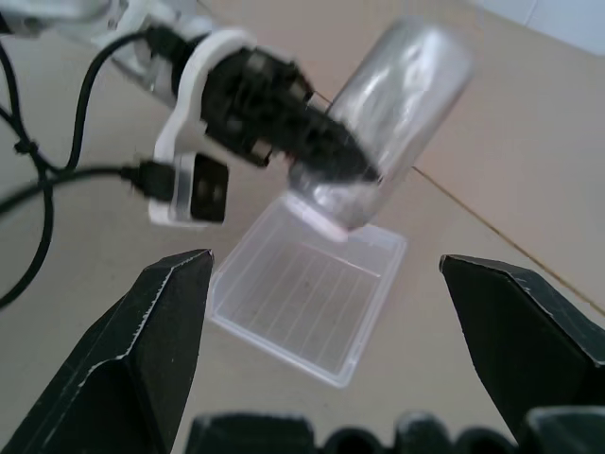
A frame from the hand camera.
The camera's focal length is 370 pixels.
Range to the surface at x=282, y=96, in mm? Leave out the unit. 180
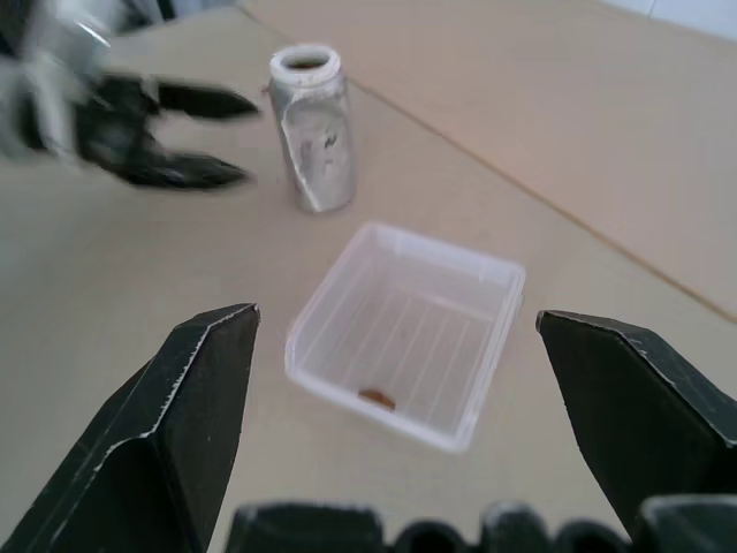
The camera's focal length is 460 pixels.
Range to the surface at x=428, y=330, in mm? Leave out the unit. 299
